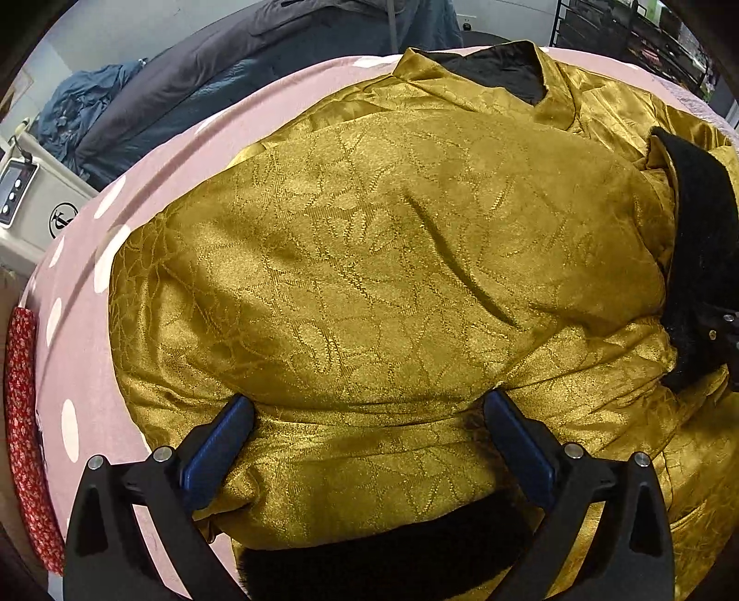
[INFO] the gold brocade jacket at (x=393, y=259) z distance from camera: 9 cm
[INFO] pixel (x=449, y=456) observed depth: 9 cm
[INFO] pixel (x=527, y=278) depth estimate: 9 cm
